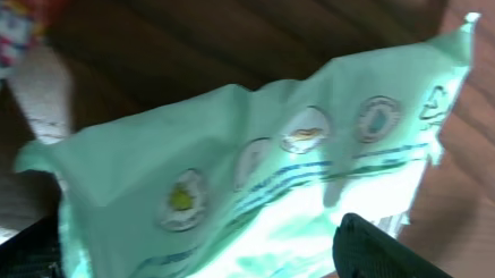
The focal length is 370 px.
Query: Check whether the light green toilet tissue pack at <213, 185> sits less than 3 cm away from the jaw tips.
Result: Yes
